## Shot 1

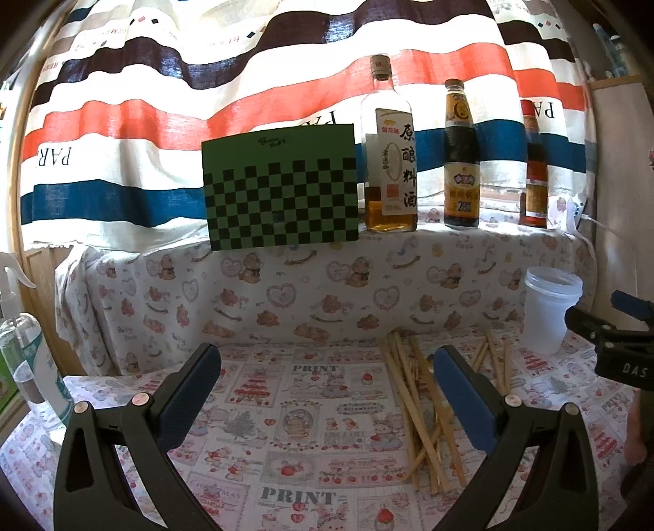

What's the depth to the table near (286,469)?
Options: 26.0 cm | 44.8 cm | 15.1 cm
15.1 cm
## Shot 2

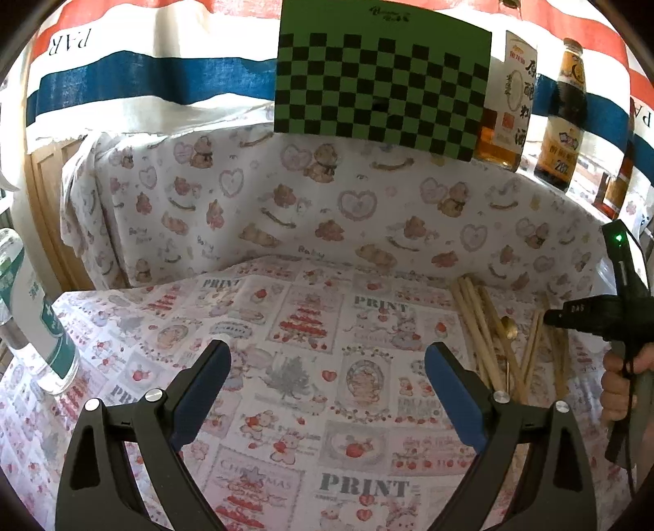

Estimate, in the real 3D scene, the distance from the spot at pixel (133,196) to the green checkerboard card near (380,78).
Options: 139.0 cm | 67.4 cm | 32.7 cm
32.7 cm
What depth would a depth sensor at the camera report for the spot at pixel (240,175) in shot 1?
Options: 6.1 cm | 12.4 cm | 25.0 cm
25.0 cm
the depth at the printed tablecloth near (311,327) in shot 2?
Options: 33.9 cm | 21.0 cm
21.0 cm
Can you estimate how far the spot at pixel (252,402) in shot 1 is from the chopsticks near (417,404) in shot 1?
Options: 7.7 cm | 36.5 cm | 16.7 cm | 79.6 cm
16.7 cm
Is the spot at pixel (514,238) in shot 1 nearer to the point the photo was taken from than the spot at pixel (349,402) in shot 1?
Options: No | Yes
No
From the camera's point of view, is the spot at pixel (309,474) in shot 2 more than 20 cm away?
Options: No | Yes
No
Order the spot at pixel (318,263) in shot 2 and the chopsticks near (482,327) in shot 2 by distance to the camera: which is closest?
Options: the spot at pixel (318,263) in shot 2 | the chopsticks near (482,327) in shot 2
the chopsticks near (482,327) in shot 2
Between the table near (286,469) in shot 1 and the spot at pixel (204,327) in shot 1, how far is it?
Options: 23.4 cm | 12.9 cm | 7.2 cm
23.4 cm
